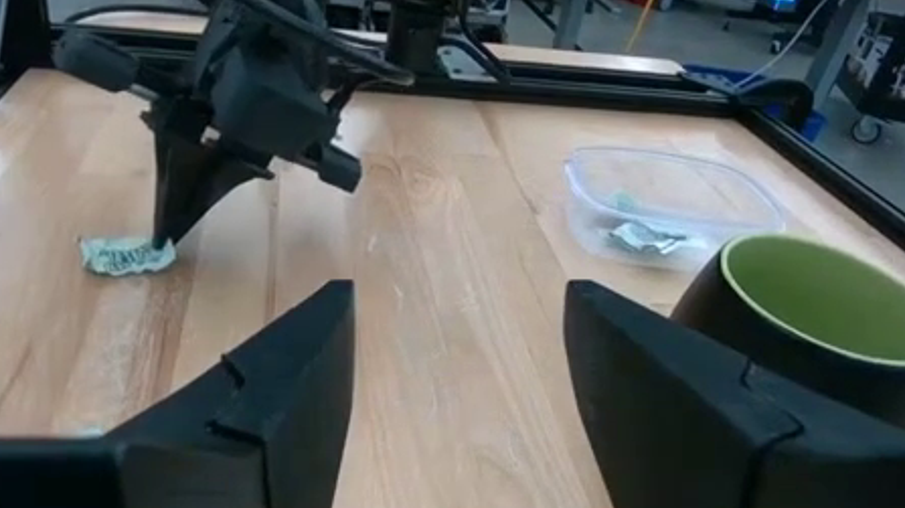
Keeping the mug visible while masking the pale green packet at 118,258, from which side of the image should a card slide in: right or left?
Left.
Suppose a pointer is wrongly resting on the mug instead of the pale green packet at 118,258. To fix it, should it slide left or right in the picture?
Left.
